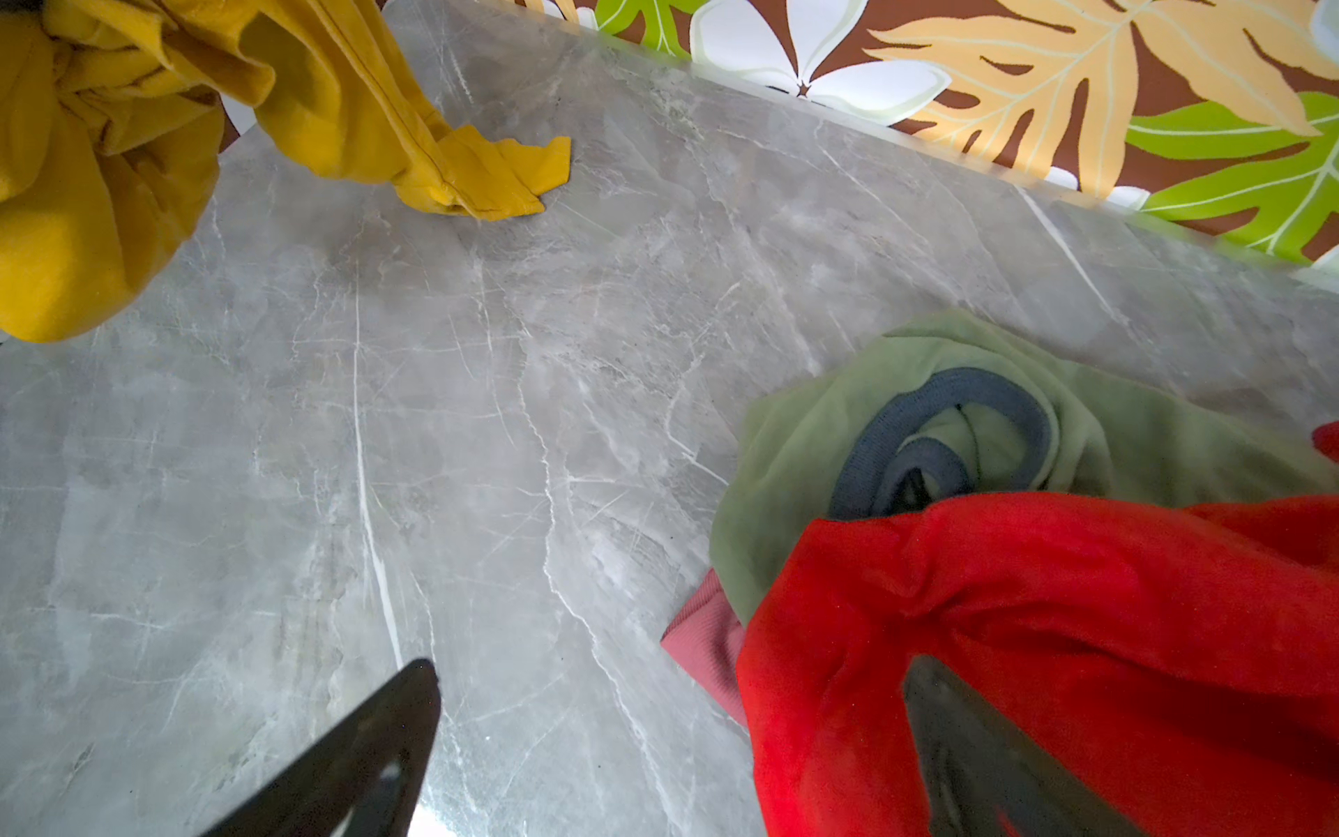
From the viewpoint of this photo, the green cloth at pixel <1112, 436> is 16.8 cm away.
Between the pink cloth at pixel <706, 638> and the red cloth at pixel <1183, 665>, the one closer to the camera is the red cloth.
